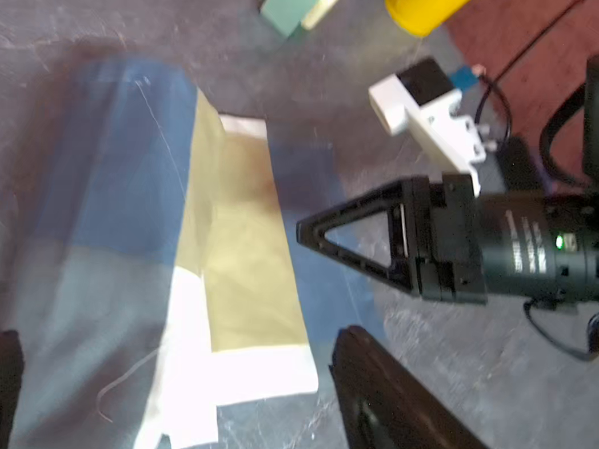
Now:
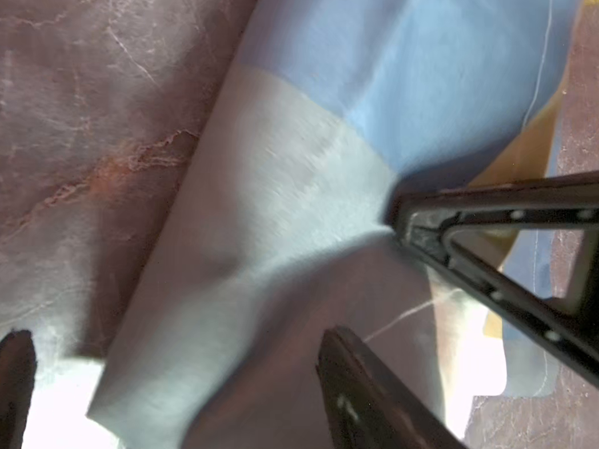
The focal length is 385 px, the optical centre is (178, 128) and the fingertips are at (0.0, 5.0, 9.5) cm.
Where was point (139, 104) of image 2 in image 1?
out of view
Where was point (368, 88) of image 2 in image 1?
[79, 221]
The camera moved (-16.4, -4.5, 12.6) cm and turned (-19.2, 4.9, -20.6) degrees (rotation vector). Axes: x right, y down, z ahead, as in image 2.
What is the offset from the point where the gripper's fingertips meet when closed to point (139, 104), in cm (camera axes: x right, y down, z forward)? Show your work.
Match in image 1: out of view, so can't triangulate
Depth ≈ 13.5 cm
Right of the camera = (x - centre x) * depth / focal length = (139 - 178) * 13.5 / 385 = -1.4 cm
Down from the camera = (y - centre y) * depth / focal length = (104 - 128) * 13.5 / 385 = -0.8 cm
From the fingertips = (right, down, depth) - fingertips = (-1.4, -0.8, 13.5) - (0.0, 5.0, 9.5) = (-1.4, -5.8, 4.0) cm
Would the fingertips close on that exact spot? no
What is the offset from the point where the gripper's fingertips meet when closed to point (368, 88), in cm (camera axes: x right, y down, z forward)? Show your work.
Match in image 1: (79, 221)
Lens distortion: small
With the camera's turn undone = (79, 221) rotated by (19.2, -4.9, 20.6) degrees = (41, 46)
Parallax in x = 41 - 368 = -327 px
Pixels from centre = 41 - 178 = -137 px
Depth = (focal length * move right - pixels from centre * move ahead) / parallax = (385 * (-16.4) - (-137) * 12.6) / (-327) = (-6314 - (-1726.2)) / (-327) = -4587.8 / (-327) = 14.0 cm
Right of the camera = (x - centre x) * depth / focal length = (368 - 178) * 14.0 / 385 = 6.9 cm
Down from the camera = (y - centre y) * depth / focal length = (88 - 128) * 14.0 / 385 = -1.5 cm
From the fingertips = (right, down, depth) - fingertips = (6.9, -1.5, 14.0) - (0.0, 5.0, 9.5) = (6.9, -6.5, 4.5) cm
Would the fingertips close on that exact spot? no
